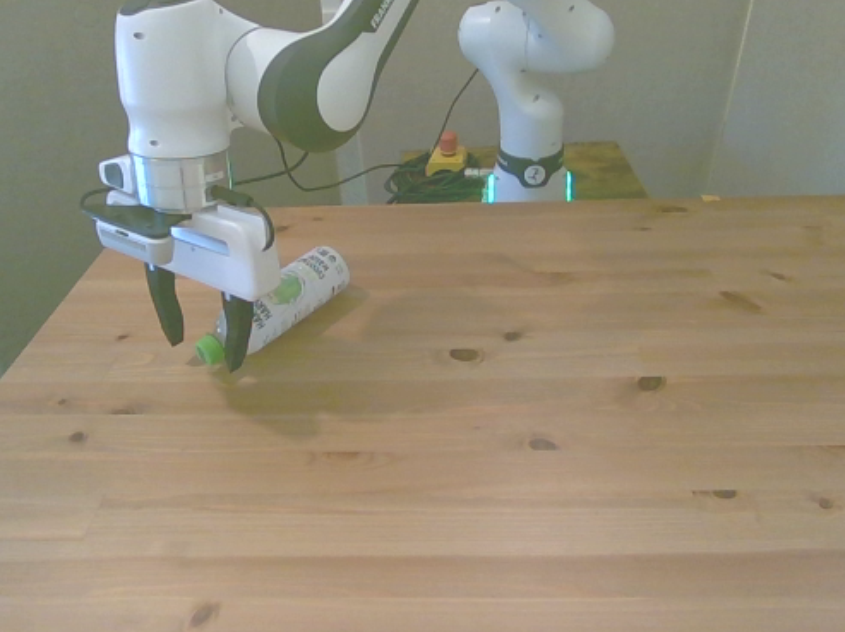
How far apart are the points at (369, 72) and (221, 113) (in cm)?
13.6
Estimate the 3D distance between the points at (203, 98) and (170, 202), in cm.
9.6
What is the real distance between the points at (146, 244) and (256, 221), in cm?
14.9
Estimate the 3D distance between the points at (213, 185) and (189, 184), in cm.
2.2
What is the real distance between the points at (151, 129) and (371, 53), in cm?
19.7
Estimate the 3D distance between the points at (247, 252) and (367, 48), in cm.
20.7
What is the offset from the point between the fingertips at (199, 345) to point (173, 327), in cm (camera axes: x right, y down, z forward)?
-3.3, -1.6, 1.5
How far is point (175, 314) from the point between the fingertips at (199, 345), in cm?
4.5
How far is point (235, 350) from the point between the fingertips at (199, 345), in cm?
5.2
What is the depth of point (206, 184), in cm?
58.7
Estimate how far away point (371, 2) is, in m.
0.580
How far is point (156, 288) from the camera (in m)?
0.683
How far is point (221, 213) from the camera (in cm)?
58.7
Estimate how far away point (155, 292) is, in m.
0.686
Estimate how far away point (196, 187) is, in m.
0.582
